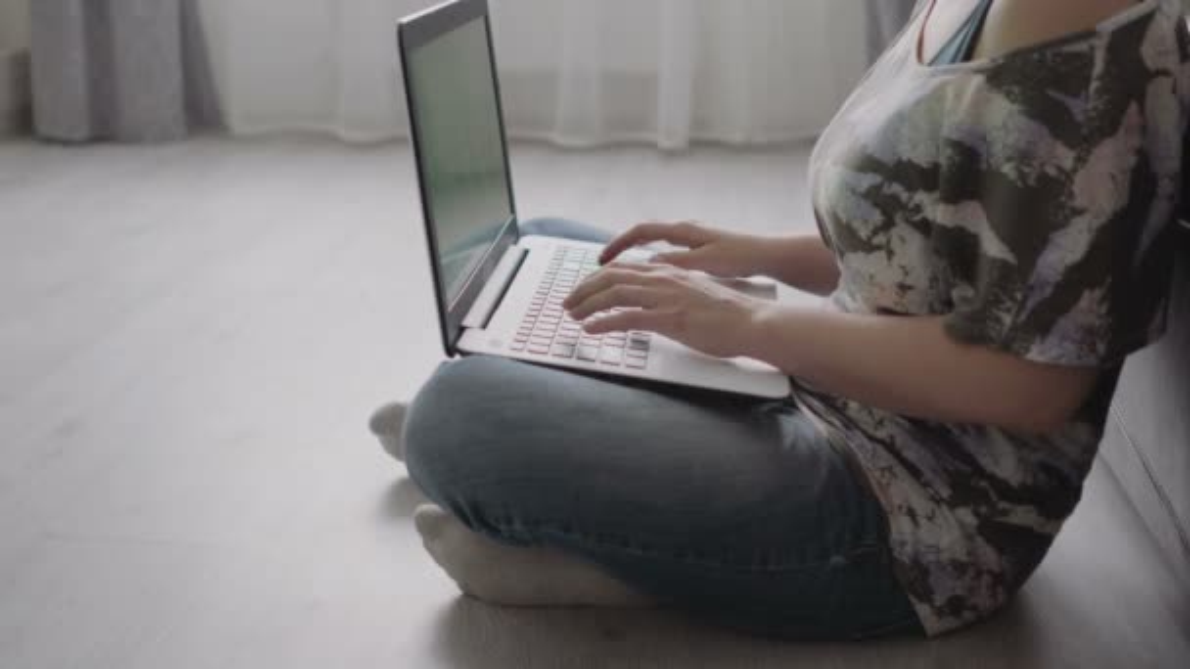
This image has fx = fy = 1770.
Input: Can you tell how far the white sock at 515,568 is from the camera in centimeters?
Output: Roughly 126.6 cm
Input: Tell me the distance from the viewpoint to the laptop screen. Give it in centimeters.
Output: Roughly 135.0 cm
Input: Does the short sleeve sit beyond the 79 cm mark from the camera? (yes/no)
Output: Yes
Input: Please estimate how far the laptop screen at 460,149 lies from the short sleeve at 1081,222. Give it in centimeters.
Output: Roughly 51.1 cm
